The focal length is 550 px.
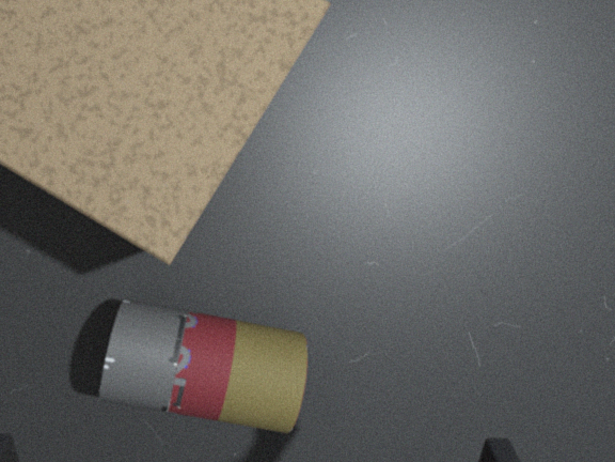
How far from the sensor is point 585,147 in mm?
213

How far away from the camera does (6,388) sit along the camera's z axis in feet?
0.597

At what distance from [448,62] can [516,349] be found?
0.109m

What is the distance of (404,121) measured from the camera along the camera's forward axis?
200 mm

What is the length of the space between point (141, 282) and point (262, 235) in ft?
0.150

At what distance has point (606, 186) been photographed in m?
0.216

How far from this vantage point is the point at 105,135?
0.118 m

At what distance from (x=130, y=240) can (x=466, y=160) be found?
131 millimetres

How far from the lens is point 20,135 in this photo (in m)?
0.115

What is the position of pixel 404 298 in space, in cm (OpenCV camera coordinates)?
(3.5, 2.5, 20.5)

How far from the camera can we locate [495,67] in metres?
0.204

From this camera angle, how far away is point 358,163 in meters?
0.198

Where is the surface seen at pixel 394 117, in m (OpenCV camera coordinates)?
(0.030, -0.040, 0.199)

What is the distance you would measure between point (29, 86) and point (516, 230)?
17.1 cm

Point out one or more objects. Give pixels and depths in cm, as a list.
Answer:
- box (79, 78): 11.6 cm
- battery (205, 367): 16.2 cm
